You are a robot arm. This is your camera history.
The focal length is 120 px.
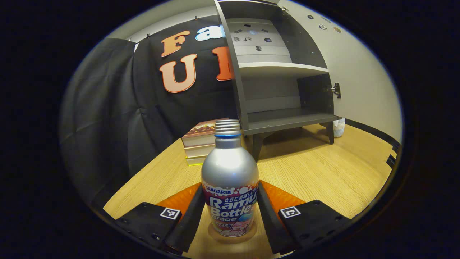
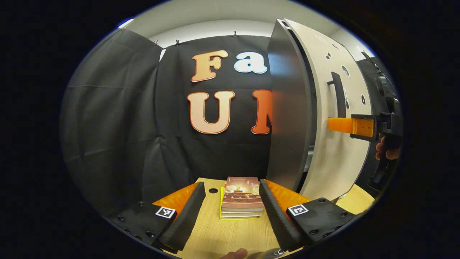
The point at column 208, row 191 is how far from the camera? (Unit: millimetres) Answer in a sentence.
From the viewpoint of this photo, the point at column 208, row 191 is 633mm away.
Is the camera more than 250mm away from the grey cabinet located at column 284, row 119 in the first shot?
yes
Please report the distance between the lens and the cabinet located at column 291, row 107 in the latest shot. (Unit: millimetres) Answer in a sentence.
The camera is separated from the cabinet located at column 291, row 107 in the latest shot by 329mm.
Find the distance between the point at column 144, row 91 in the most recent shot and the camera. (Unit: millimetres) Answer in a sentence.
The distance from the camera to the point at column 144, row 91 in the most recent shot is 637mm.
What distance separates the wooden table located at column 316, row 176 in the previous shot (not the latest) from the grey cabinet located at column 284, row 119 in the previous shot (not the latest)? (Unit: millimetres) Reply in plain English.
Straight-line distance, the wooden table located at column 316, row 176 in the previous shot (not the latest) to the grey cabinet located at column 284, row 119 in the previous shot (not the latest): 239mm.
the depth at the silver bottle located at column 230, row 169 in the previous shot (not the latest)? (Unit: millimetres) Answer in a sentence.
The silver bottle located at column 230, row 169 in the previous shot (not the latest) appears at a camera distance of 100mm.
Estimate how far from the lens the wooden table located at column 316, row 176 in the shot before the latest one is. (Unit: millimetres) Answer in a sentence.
The image puts the wooden table located at column 316, row 176 in the shot before the latest one at a depth of 231mm.
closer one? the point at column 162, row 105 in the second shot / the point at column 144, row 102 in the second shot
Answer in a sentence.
Of the two, the point at column 162, row 105 in the second shot and the point at column 144, row 102 in the second shot, the one nearest the camera is the point at column 144, row 102 in the second shot.
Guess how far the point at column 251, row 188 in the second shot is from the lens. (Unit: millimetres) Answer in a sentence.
The depth of the point at column 251, row 188 in the second shot is 486mm.
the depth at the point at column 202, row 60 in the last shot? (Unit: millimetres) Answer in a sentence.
The distance from the camera to the point at column 202, row 60 in the last shot is 755mm.
